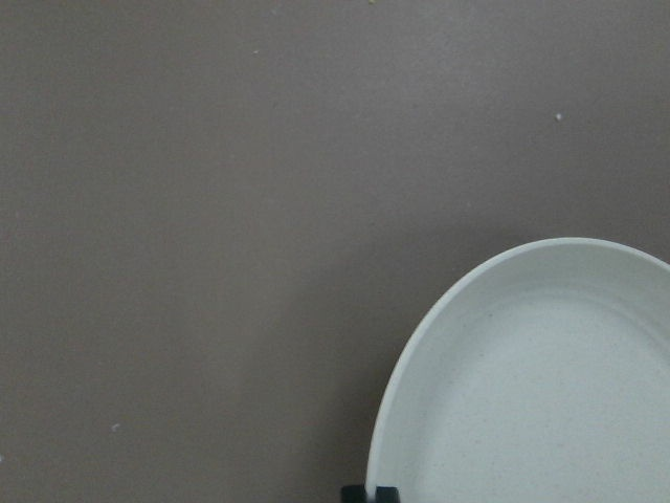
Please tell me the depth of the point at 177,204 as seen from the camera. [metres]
0.205

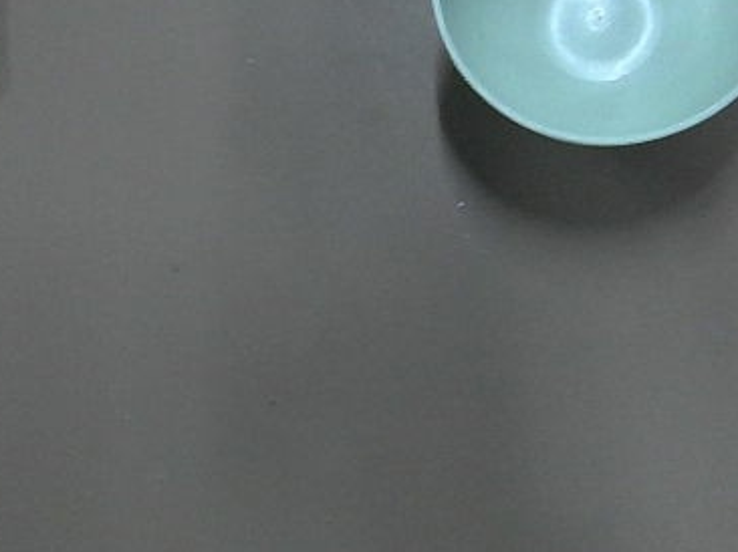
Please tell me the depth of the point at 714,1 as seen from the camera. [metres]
0.377

